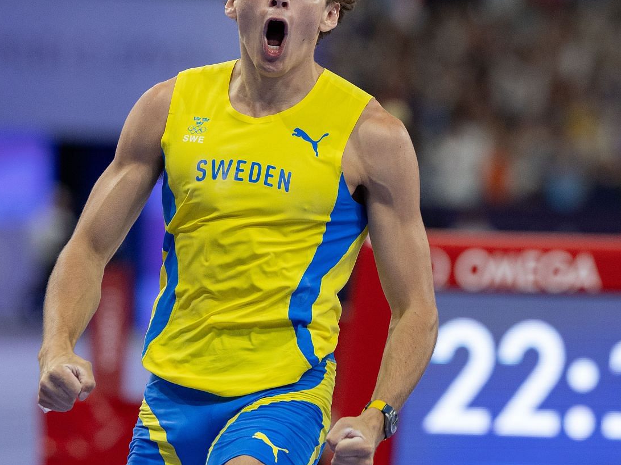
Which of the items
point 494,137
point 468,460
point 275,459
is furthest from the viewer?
point 494,137

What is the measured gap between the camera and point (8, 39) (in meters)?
42.8

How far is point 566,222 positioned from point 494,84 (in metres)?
5.17

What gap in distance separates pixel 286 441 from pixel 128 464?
1.91ft

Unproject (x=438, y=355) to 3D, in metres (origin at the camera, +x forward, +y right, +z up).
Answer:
(12.00, 0.50, -0.48)

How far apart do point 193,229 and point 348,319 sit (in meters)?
9.09

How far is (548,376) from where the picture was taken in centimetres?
1203

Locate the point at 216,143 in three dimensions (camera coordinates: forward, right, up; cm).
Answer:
(747, -23, 22)

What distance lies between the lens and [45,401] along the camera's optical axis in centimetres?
689

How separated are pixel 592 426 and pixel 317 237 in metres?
4.69

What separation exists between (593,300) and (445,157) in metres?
25.6

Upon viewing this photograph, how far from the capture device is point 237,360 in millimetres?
7324

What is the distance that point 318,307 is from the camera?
7.51 metres

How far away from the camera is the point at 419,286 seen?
24.7ft

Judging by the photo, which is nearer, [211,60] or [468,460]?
[468,460]

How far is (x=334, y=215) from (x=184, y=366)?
53 centimetres

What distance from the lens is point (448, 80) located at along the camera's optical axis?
40.4 m

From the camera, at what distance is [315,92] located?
25.2 feet

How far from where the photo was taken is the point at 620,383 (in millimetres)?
12020

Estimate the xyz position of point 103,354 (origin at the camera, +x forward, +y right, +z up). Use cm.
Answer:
(1780, -120, -71)

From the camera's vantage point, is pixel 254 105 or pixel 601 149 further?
pixel 601 149

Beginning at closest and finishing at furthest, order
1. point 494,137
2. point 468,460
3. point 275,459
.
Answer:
point 275,459
point 468,460
point 494,137
